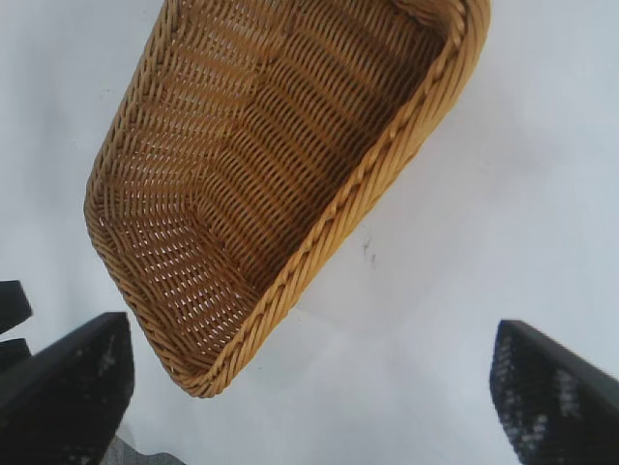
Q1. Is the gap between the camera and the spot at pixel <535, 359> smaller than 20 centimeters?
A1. yes

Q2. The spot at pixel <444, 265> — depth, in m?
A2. approximately 0.291 meters

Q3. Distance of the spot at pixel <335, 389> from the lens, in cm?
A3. approximately 35.0 centimeters

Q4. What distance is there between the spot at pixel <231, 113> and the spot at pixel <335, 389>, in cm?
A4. approximately 21.3 centimeters

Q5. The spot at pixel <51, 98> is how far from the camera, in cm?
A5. approximately 53.4 centimeters

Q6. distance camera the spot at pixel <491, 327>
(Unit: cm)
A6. approximately 27.9 centimeters

